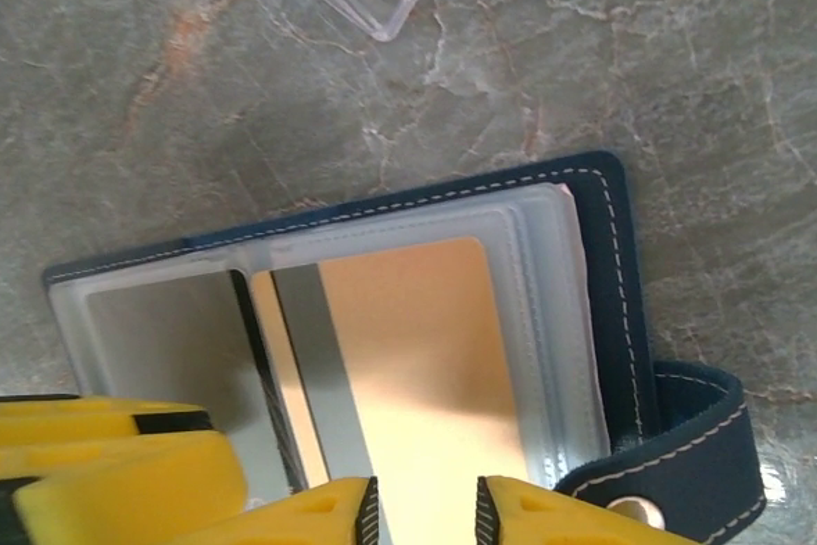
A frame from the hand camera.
can u tell if the card holder located at 157,321 is left or right of gripper
Answer in a sentence.
Relative to my fingers, the card holder located at 157,321 is on my left.
How far must I push the gripper forward so the fingertips line up with the card holder located at 157,321? Answer in a sentence.
The remaining forward travel before the fingers are even with the card holder located at 157,321 is 0.055 metres.
